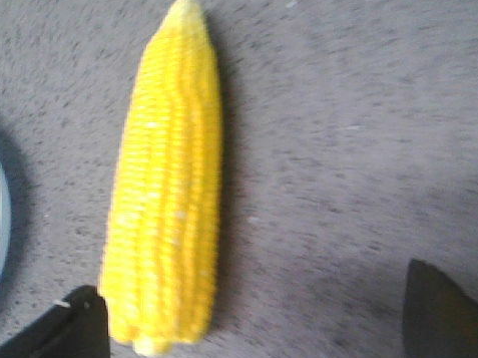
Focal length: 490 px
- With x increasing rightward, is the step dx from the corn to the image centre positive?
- yes
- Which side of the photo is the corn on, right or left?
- left
